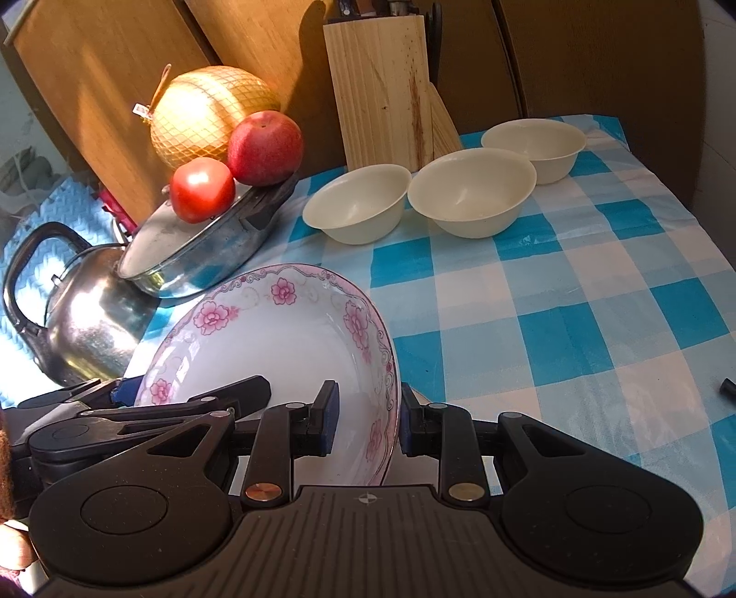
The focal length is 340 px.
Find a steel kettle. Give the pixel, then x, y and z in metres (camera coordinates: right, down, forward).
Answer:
(88,322), at (-0.396, 0.016, 0.370)

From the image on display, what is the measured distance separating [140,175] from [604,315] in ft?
2.387

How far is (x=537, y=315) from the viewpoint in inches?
8.59

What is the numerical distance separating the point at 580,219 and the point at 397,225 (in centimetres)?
18.2

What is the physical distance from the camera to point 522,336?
8.39 inches

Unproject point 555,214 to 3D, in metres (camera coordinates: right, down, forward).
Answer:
(0.174, -0.090, 0.274)

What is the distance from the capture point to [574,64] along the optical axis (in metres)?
0.314

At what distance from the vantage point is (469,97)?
1.282 ft

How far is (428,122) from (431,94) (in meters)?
0.036

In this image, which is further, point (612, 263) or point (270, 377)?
point (612, 263)

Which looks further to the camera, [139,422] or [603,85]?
[603,85]

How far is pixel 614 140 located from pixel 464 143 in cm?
21.4

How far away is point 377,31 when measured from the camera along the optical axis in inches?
10.91

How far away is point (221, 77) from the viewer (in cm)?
30.1

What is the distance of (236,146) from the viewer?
0.302 meters

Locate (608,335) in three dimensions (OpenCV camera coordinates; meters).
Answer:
(0.160, 0.016, 0.186)

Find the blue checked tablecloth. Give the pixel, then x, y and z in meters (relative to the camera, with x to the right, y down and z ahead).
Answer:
(575, 299), at (0.149, -0.008, 0.213)

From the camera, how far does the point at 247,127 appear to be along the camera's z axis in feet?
0.986

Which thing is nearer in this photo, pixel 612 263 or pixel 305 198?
pixel 612 263
